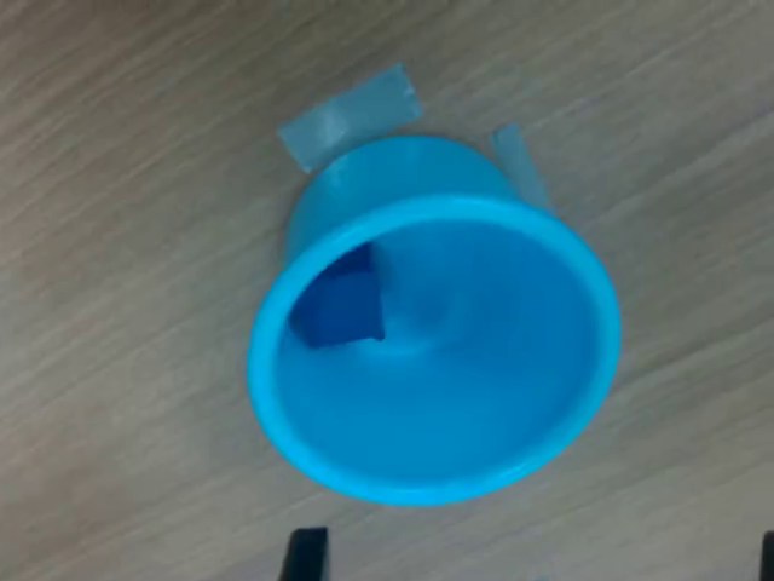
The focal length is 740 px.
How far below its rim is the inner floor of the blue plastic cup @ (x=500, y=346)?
70 mm.
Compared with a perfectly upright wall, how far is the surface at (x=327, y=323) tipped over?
82 deg.
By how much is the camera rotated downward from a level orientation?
59 deg.
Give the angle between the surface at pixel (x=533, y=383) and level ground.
86 deg.
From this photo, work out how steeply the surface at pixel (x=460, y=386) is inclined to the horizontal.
89 deg.
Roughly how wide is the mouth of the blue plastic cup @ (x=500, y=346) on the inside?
91 mm.
